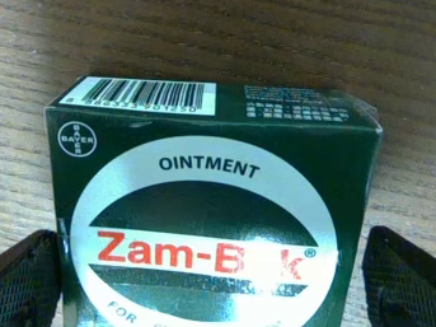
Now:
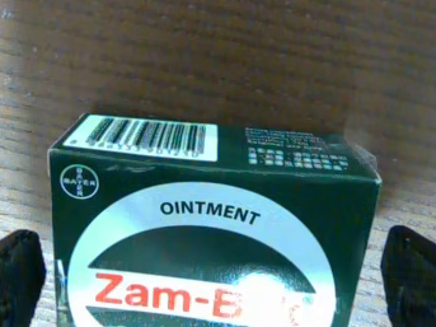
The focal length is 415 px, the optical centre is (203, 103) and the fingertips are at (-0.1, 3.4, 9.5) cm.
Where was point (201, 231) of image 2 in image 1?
[201, 186]
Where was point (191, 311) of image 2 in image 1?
[193, 266]
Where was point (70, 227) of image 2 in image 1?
[70, 185]
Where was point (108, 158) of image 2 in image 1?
[105, 114]
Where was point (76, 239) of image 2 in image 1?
[77, 198]
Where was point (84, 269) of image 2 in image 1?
[86, 227]
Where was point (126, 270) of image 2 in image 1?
[128, 227]
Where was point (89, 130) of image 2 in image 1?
[86, 89]
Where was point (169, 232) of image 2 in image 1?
[169, 187]
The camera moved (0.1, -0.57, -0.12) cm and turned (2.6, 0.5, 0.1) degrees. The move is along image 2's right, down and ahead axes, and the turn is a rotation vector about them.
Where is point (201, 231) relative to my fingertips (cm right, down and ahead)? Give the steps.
Same point in image 1: (201, 186)
Lens distortion: small
With the camera's turn undone = (201, 186) rotated by (-2.6, -0.5, -0.1) degrees = (198, 206)
Disparity in y = 206 - 231 = -25 px
Pixels from centre = 206 - 103 = 103 px
Depth = (focal length * move down - pixels from centre * move ahead) / disparity = (415 * (-0.57) - 103 * (-0.12)) / (-25) = (-236.55 - (-12.36)) / (-25) = -224.19 / (-25) = 9.0 cm
Right of the camera = (x - centre x) * depth / focal length = (201 - 203) * 9.0 / 415 = 0.0 cm
Down from the camera = (y - centre y) * depth / focal length = (231 - 103) * 9.0 / 415 = 2.8 cm
From the fingertips = (right, down, depth) - fingertips = (0.0, 2.8, 9.0) - (-0.1, 3.4, 9.5) = (0.1, -0.6, -0.5) cm
If I closed now, would that point be between the fingertips? yes
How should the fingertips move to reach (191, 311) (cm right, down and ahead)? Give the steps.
Same point in image 1: (193, 266)
Lens distortion: small
With the camera's turn undone = (193, 266) rotated by (-2.6, -0.5, -0.1) degrees = (189, 288)
Disparity in y = 288 - 311 = -23 px
Pixels from centre = 288 - 103 = 185 px
Depth = (focal length * move down - pixels from centre * move ahead) / disparity = (415 * (-0.57) - 185 * (-0.12)) / (-23) = (-236.55 - (-22.2)) / (-23) = -214.35 / (-23) = 9.3 cm
Right of the camera = (x - centre x) * depth / focal length = (191 - 203) * 9.3 / 415 = -0.3 cm
Down from the camera = (y - centre y) * depth / focal length = (311 - 103) * 9.3 / 415 = 4.7 cm
From the fingertips = (right, down, depth) - fingertips = (-0.3, 4.7, 9.3) - (-0.1, 3.4, 9.5) = (-0.2, 1.3, -0.2) cm
If I closed now, would that point be between the fingertips? maybe
